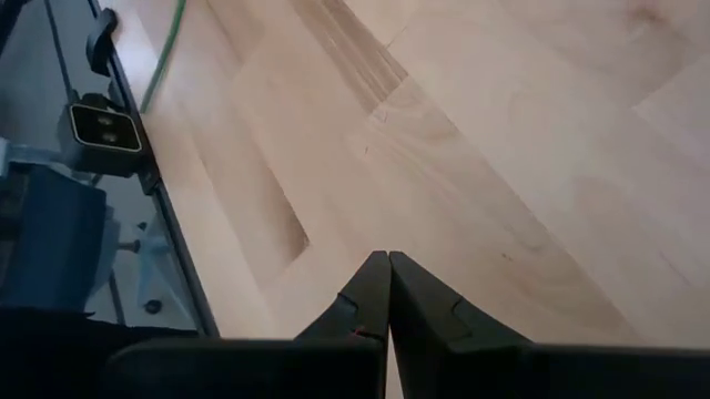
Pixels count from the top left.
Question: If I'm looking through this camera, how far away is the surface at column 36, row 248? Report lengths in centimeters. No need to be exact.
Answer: 105 centimeters

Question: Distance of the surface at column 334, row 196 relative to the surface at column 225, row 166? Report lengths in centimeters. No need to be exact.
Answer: 9 centimeters

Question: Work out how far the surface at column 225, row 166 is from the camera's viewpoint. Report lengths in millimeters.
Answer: 241 millimeters

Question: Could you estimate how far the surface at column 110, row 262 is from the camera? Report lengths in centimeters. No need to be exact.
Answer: 115 centimeters

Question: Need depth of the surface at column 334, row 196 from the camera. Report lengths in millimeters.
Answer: 192 millimeters

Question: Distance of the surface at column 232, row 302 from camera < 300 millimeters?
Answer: yes

